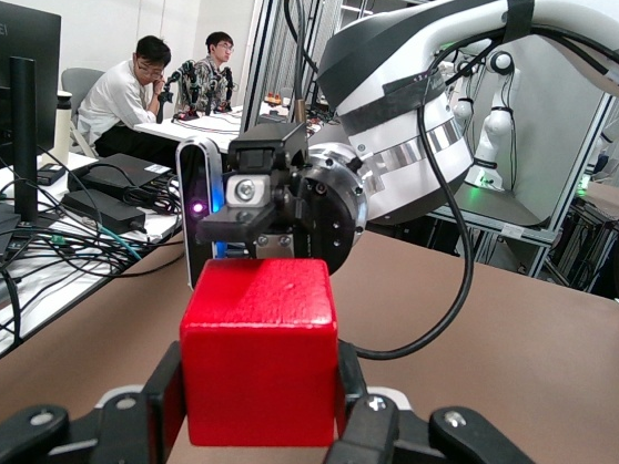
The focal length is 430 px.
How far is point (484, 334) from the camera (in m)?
0.874
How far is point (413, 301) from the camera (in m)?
0.949
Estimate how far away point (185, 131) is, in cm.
243.3
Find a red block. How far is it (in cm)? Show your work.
Location: (259, 322)
Opposite edges: (182, 352), (336, 352)
Apparent size = 336 − 182 = 154 px
True size ≈ 4.8 cm
Depth = focal length × true size / apparent size = 430 × 4.8 / 154 = 13.4 cm
